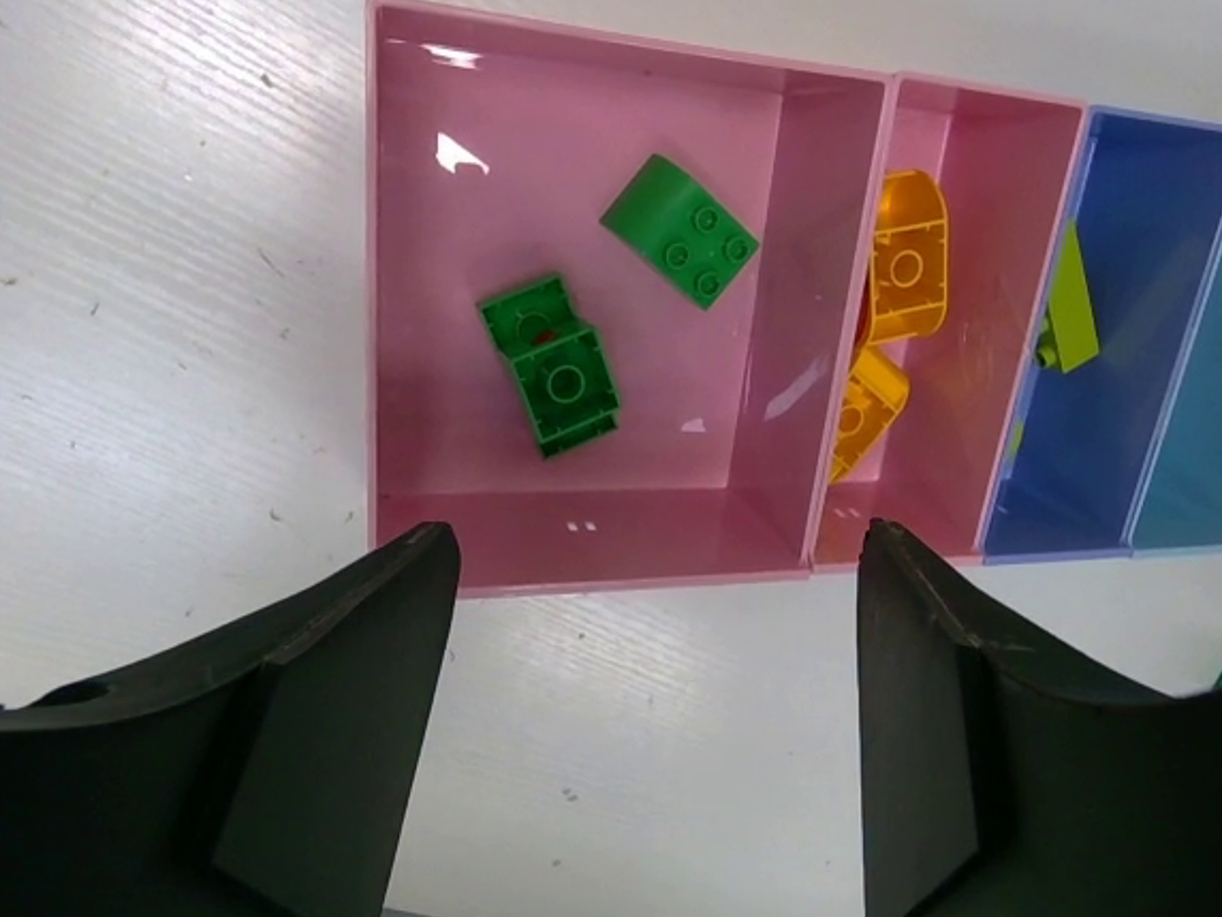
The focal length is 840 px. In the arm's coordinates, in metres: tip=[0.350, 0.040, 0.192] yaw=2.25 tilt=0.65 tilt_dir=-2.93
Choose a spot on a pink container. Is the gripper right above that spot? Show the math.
Pink container: at (445, 212)
Spot straight below the gripper: (488, 357)
Error right in the image ≈ -0.013 m
Error up in the image ≈ 0.051 m
Image right, in the arm's axes = (cos(yaw), sin(yaw)) = (cos(2.25), sin(2.25)) = (-0.628, 0.778)
Image up, in the arm's axes = (-sin(yaw), cos(yaw)) = (-0.778, -0.628)
Move = error right × image right + error up × image up = -0.013 × (-0.628, 0.778) + 0.051 × (-0.778, -0.628) = (-0.032, -0.042) m
Target = tip + move = (0.350, 0.040) + (-0.032, -0.042) = (0.318, -0.002) m
Length of the move = √((-0.032)² + (-0.042)²) = 0.053 m
Lined up (within 0.02 m)? 0.053 ≥ 0.02, so no
